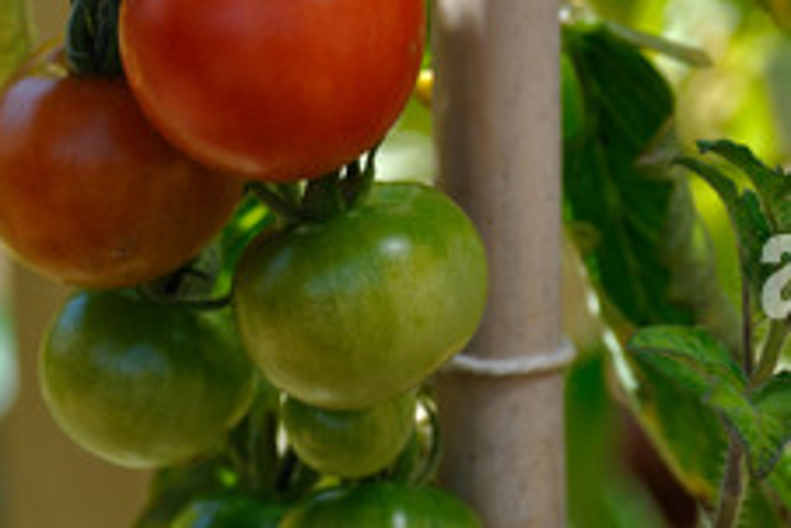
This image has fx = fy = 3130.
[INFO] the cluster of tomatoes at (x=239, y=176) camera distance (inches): 15.0
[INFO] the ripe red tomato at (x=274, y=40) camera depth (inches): 14.5
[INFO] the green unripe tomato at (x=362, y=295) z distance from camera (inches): 15.0
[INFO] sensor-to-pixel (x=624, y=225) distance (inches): 18.2
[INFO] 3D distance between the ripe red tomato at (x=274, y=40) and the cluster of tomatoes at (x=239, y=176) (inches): 0.9
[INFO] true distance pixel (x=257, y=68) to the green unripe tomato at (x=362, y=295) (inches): 1.3
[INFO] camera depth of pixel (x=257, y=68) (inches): 14.5
